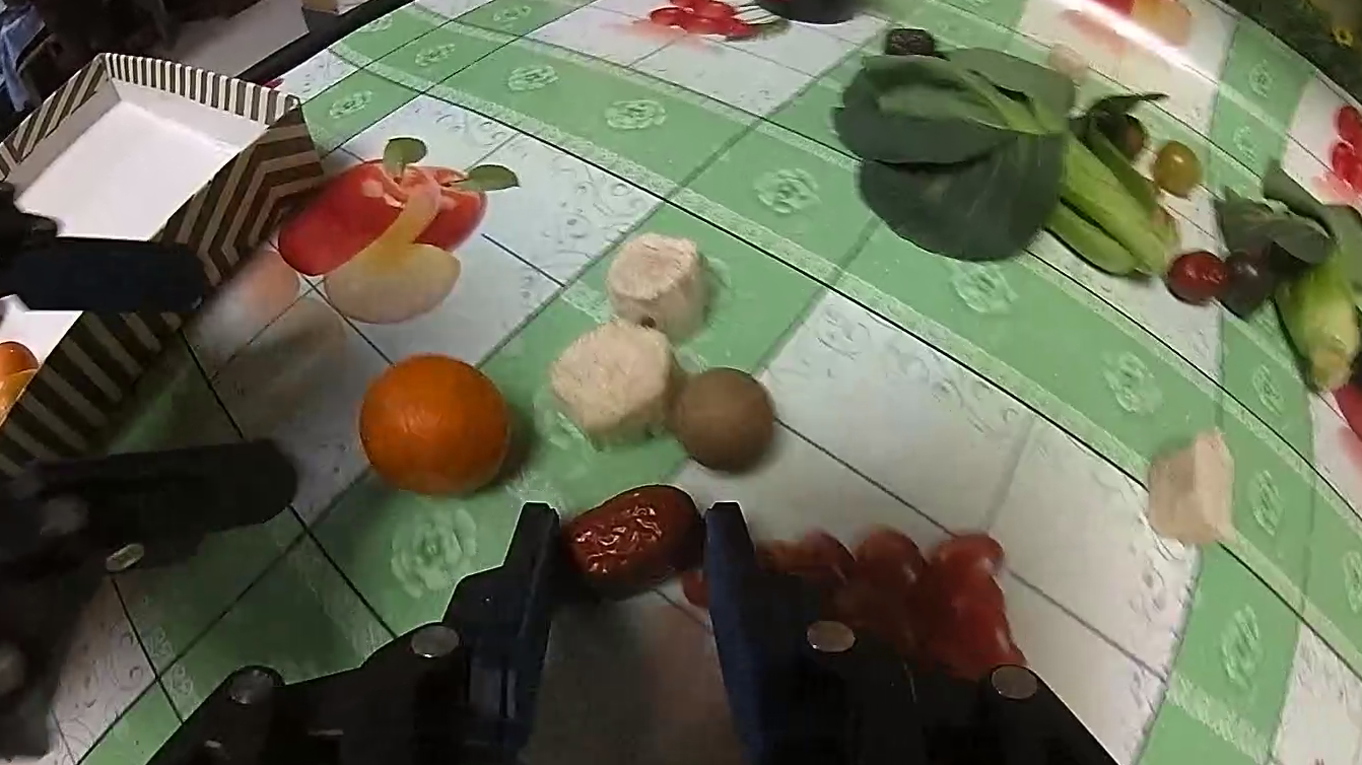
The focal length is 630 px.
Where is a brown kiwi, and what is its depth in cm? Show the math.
Pixel: (724, 419)
Endpoints: (671, 405), (776, 435)
Apparent span = sqrt((776 - 671)^2 + (435 - 405)^2) = 109 px
True span: about 2.3 cm
Distance from the camera = focal length * true span / apparent span = 630 * 2.3 / 109 = 13.3 cm
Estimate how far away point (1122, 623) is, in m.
0.10
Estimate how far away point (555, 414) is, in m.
0.15
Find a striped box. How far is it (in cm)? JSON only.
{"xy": [204, 94], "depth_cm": 21.1}
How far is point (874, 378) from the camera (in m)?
0.15
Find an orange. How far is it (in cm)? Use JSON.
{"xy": [434, 424], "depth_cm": 11.8}
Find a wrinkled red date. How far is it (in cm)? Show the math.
Pixel: (630, 548)
Endpoints: (571, 569), (699, 513)
Apparent span = sqrt((699 - 571)^2 + (569 - 513)^2) = 140 px
True span: about 2.7 cm
Distance from the camera = focal length * true span / apparent span = 630 * 2.7 / 140 = 12.2 cm
